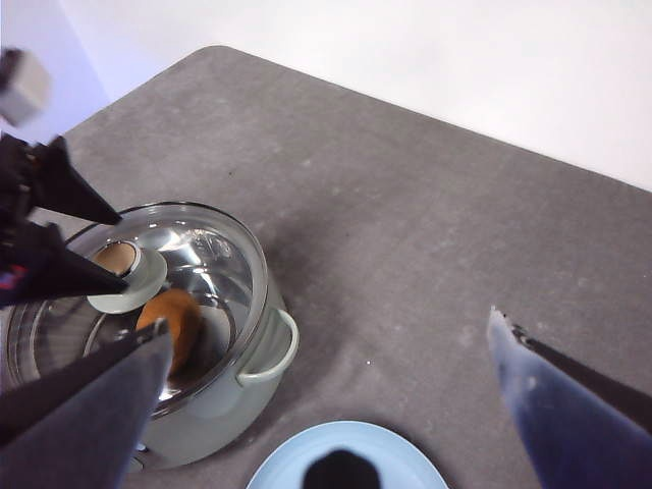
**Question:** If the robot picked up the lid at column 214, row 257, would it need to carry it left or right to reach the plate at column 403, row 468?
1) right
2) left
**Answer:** 1)

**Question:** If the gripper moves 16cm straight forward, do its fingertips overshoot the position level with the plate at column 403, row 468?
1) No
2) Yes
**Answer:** 1)

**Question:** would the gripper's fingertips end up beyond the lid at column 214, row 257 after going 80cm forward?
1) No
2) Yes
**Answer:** 2)

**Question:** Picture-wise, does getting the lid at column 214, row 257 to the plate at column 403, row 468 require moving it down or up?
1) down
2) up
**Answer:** 1)

